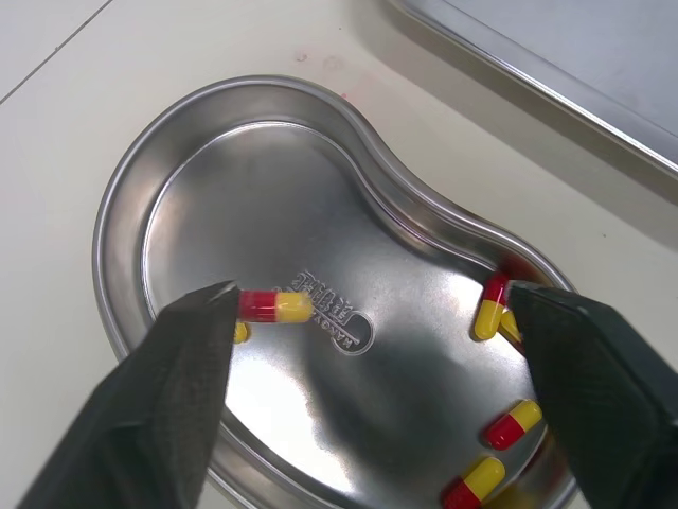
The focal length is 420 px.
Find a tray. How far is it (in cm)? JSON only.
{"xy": [262, 182], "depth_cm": 16.6}
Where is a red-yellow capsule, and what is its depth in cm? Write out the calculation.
Location: (493, 304)
Edge pixels: (483, 339), (501, 274)
Size in pixels = √((501 − 483)² + (339 − 274)²) = 67 px
Actual size ≈ 2.4 cm
Distance = focal length × actual size ÷ size in pixels = 420 × 2.4 ÷ 67 = 15.0 cm
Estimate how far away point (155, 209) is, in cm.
16.7
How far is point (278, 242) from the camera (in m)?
0.16
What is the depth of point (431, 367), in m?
0.14
